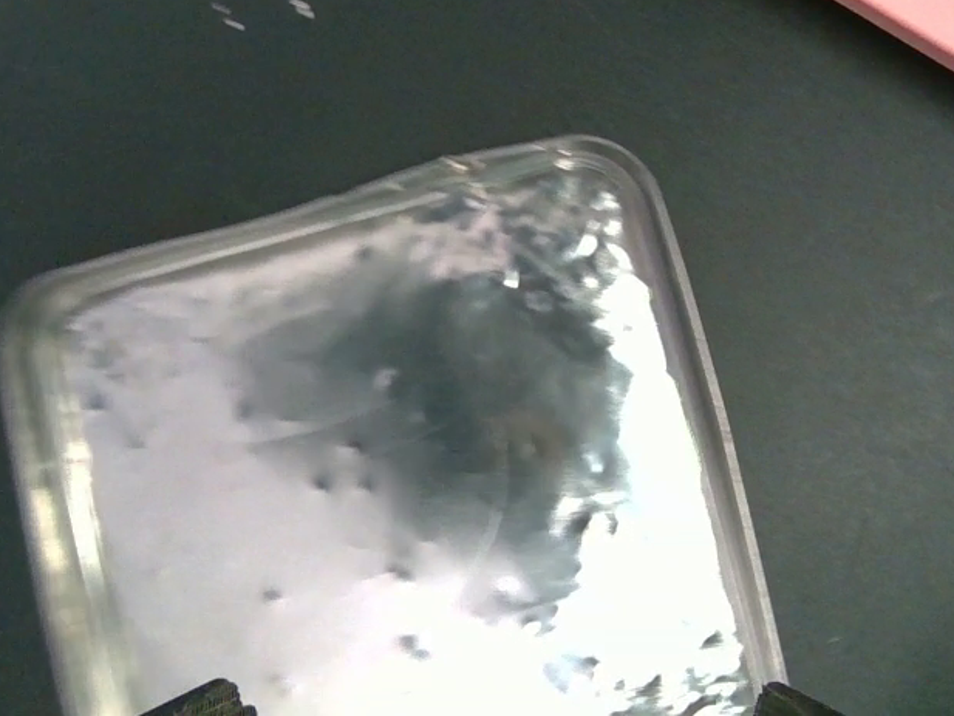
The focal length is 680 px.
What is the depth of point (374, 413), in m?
0.187
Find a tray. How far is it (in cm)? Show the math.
Pixel: (376, 472)
Edge pixels: (31, 556), (722, 408)
Apparent size = sqrt((722 - 31)**2 + (556 - 408)**2) = 707 px
True size ~ 20.0 cm
Depth = focal length * true size / apparent size = 680 * 20.0 / 707 = 19.2 cm
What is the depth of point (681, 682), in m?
0.181
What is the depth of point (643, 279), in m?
0.184
